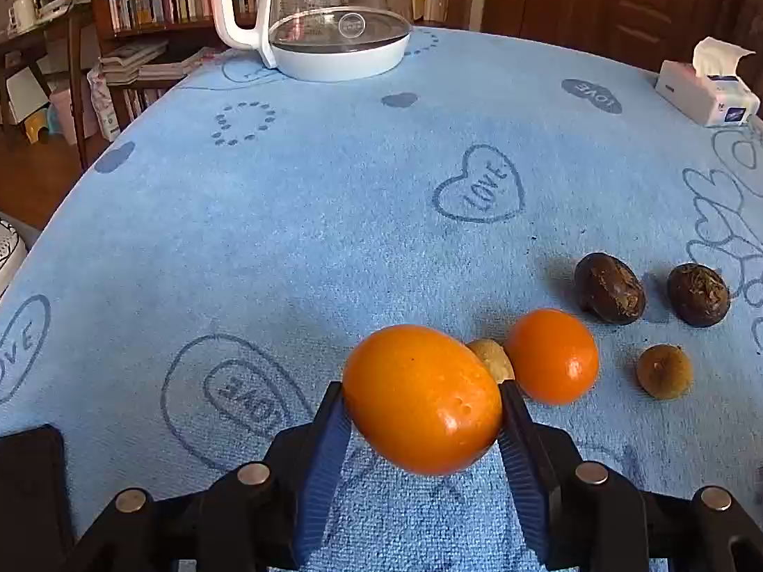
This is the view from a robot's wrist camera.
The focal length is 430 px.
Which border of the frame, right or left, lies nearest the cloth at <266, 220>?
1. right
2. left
2. left
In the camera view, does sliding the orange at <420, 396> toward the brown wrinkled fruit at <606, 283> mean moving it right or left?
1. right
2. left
1. right
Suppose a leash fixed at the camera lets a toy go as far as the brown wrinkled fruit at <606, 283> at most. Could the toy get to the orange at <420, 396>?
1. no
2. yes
2. yes
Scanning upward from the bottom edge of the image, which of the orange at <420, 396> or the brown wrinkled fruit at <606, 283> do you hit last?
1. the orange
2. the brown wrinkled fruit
2. the brown wrinkled fruit
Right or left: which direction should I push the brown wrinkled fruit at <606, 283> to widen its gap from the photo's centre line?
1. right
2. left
1. right
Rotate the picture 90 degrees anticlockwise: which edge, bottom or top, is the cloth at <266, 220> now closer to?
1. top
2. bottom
2. bottom
